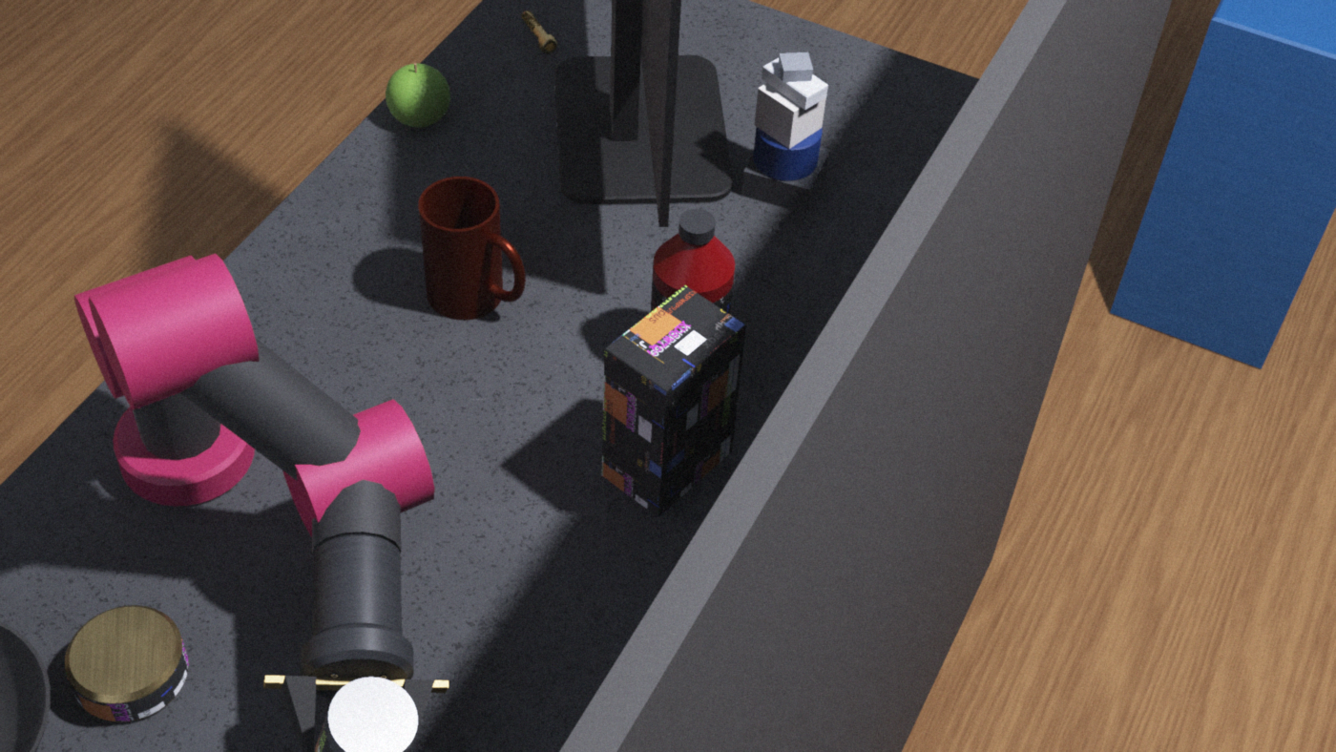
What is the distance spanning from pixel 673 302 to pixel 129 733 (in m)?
0.52

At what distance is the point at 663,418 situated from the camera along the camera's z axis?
130.8cm

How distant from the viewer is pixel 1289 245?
2.43 m

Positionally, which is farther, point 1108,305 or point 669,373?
point 1108,305

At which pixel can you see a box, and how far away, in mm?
(671, 399), 1297 mm

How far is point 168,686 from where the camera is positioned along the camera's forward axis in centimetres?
125.4

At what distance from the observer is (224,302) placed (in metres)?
1.17

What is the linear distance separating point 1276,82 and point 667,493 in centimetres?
129.3

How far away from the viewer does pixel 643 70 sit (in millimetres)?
1608

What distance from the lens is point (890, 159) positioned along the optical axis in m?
1.71

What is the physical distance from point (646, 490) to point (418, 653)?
0.23 metres

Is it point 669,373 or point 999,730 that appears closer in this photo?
point 669,373

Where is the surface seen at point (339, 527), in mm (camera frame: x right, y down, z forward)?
(-237, 109, 1225)

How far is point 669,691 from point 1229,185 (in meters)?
1.91

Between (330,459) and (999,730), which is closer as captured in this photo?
(330,459)

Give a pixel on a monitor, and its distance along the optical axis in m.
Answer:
[618, 118], 1.675 m

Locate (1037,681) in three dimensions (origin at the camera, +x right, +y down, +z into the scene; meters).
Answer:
(0.486, 0.402, 2.229)

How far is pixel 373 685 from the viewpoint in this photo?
1.12 m

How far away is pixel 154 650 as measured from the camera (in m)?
1.26
